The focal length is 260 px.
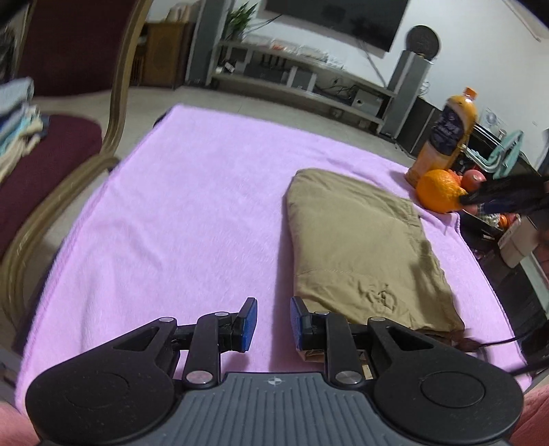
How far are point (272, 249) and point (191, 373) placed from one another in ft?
0.729

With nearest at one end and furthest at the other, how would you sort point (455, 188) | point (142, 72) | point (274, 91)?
point (455, 188) < point (142, 72) < point (274, 91)

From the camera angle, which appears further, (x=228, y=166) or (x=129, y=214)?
(x=228, y=166)

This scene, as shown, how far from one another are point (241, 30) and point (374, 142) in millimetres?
1575

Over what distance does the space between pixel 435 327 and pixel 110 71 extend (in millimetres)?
573

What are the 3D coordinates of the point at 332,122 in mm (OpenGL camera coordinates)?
(512, 1076, -2076)

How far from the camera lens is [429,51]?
159.1cm

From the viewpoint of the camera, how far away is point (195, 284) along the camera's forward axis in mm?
223

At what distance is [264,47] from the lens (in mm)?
1687

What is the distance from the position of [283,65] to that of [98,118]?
1607mm

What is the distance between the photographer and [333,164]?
1.603 ft

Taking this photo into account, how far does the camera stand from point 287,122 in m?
1.743

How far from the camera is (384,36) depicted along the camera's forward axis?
161.0 cm

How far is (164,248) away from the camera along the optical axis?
9.44 inches

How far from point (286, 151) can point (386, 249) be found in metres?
0.289

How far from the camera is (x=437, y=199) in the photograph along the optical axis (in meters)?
0.448

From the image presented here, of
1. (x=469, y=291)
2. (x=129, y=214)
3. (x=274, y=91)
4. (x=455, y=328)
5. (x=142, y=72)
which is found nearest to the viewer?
(x=455, y=328)

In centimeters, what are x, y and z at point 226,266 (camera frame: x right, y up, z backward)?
(-4.8, -2.4, -24.8)

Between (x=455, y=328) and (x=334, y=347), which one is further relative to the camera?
(x=455, y=328)

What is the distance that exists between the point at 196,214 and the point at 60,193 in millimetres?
182

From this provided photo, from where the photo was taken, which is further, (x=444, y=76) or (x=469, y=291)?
(x=444, y=76)

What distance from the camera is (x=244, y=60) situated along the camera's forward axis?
1829mm

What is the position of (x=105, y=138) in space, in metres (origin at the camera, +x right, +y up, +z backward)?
(-0.293, 0.178, -0.342)
